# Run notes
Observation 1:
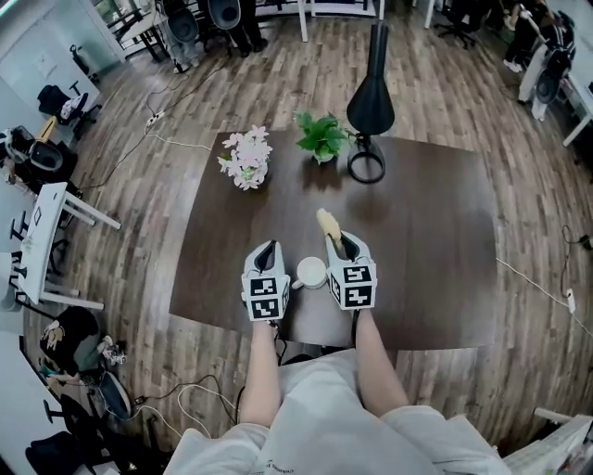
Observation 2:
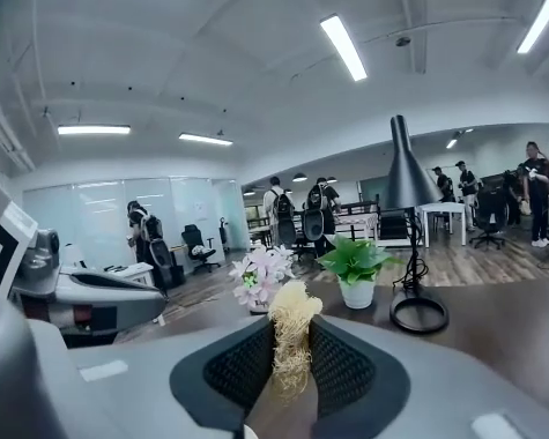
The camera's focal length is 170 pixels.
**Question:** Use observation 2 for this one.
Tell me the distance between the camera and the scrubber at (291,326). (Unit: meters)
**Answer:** 0.09 metres

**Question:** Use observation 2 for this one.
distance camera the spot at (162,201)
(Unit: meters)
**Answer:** 3.91 metres

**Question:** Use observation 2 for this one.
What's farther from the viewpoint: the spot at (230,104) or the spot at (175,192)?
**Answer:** the spot at (175,192)

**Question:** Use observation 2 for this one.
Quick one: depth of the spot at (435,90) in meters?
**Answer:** 1.94 metres

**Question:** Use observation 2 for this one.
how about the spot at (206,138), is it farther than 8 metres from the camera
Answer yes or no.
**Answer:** no

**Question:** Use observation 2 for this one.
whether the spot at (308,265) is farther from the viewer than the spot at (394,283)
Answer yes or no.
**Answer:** yes

